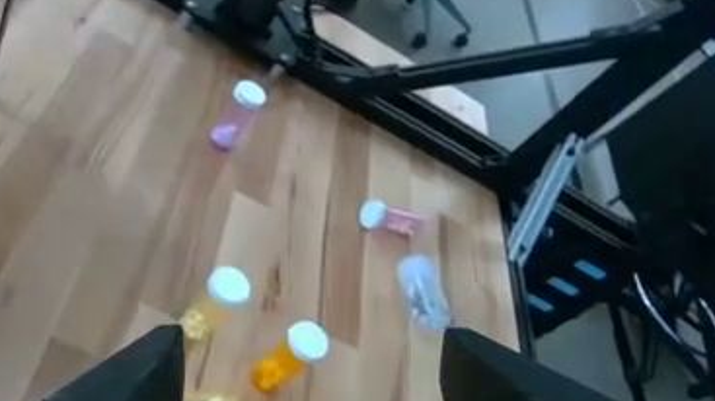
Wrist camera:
The Euclidean distance from the gripper fingertips to the white cap at (308, 339) is 0.30m.
